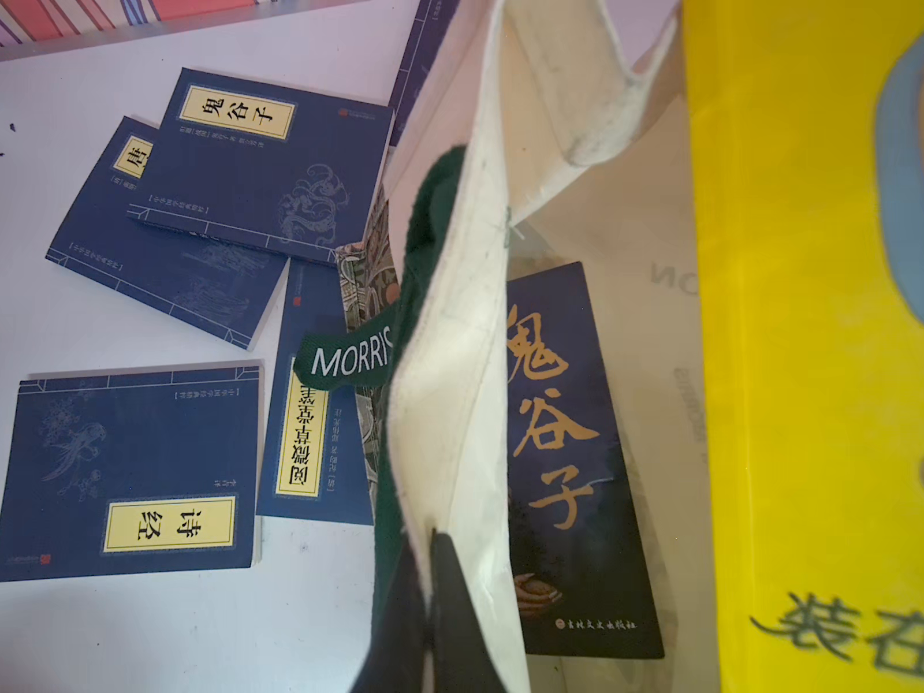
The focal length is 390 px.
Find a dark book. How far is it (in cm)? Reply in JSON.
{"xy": [579, 566], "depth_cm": 22.6}
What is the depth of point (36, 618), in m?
0.28
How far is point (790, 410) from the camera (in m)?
0.09
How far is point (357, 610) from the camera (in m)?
0.27
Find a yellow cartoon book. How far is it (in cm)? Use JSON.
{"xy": [833, 90], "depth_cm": 7.4}
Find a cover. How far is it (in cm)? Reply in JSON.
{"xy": [133, 463], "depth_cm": 28.9}
